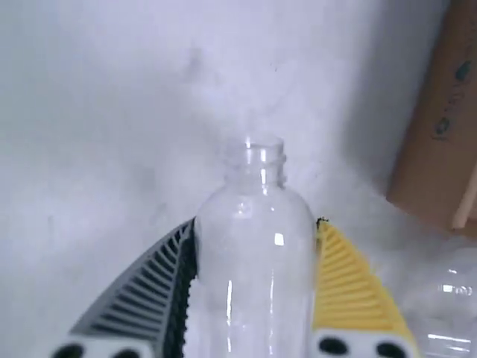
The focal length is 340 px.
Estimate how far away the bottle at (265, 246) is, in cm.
12.2
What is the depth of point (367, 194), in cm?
17.1
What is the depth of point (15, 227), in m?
0.167
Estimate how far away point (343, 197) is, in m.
0.170
